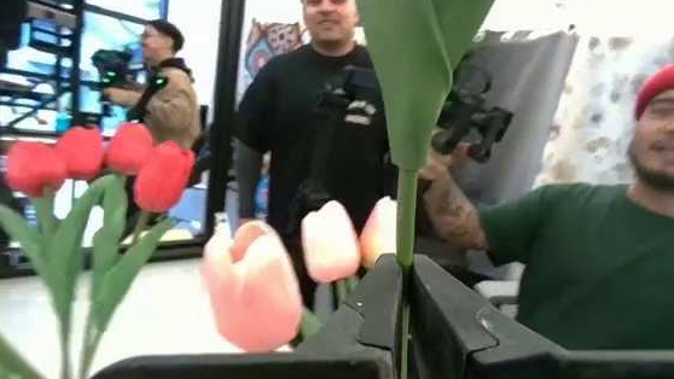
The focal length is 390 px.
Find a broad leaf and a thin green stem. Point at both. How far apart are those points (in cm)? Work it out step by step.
Broad leaf: pixel (118, 277), depth ~ 26.7 cm
Thin green stem: pixel (408, 176), depth ~ 10.2 cm
Offset across the image ~ 19.1 cm
Depth offset = 26.7 - 10.2 = 16.5 cm
Total distance = sqrt(offset across the image**2 + depth offset**2) = sqrt(19.1**2 + 16.5**2) = 25.2 cm
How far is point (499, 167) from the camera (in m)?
2.079
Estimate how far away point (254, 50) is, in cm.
348.5
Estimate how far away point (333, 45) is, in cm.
96.1
